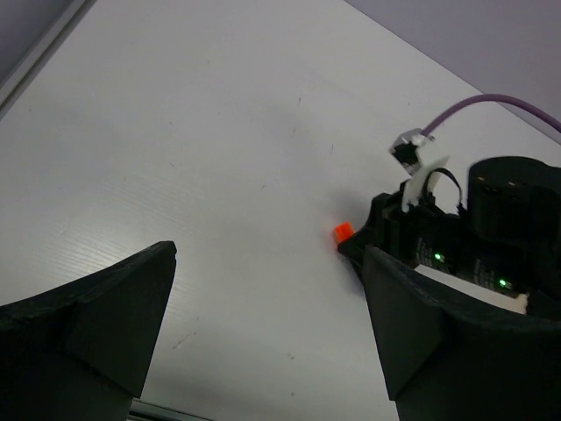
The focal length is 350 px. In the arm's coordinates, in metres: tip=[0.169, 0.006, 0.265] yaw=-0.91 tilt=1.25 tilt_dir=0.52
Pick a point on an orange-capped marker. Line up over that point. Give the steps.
Orange-capped marker: pixel (344, 231)
Going straight down, the gripper lands at: (181, 301)
Gap right in the image ≈ 0.196 m
Gap up in the image ≈ 0.097 m
Image right, in the arm's axes = (cos(yaw), sin(yaw)) = (cos(-0.91), sin(-0.91)) = (0.614, -0.790)
Image up, in the arm's axes = (-sin(yaw), cos(yaw)) = (0.790, 0.614)
Move = gap right × image right + gap up × image up = 0.196 × (0.614, -0.790) + 0.097 × (0.790, 0.614) = (0.197, -0.095) m
Target = tip + move = (0.169, 0.006) + (0.197, -0.095) = (0.366, -0.089) m
Distance to move = √(0.197² + (-0.095)²) = 0.219 m
Lined up before the move (within 0.02 m)? 0.219 ≥ 0.02, so no
